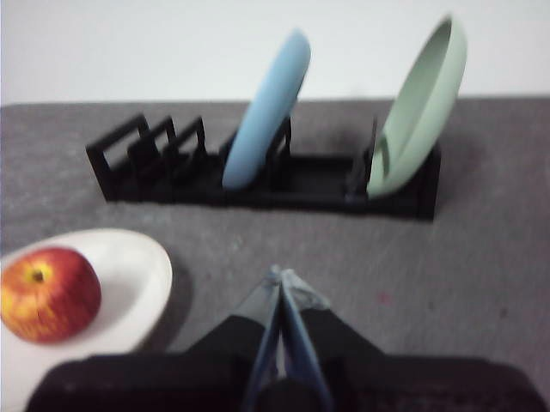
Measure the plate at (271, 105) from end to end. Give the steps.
Actual span ≈ 17.7 cm
Edges: (228, 189), (306, 38)
Apparent span = √((306 − 228)² + (189 − 38)²) = 170 px
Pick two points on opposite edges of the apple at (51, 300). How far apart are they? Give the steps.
Actual span ≈ 7.2 cm
Edges: (51, 247), (51, 342)
Apparent span = 342 − 247 = 95 px
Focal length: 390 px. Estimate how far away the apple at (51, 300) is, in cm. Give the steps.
Depth = focal length × actual span ÷ apparent span = 390 × 7.2 ÷ 95 = 29.6 cm
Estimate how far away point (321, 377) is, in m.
0.073
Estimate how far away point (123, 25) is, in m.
0.784
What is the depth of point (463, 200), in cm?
43.6
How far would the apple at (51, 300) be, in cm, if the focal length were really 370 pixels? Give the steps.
Depth = focal length × actual span ÷ apparent span = 370 × 7.2 ÷ 95 = 28.0 cm
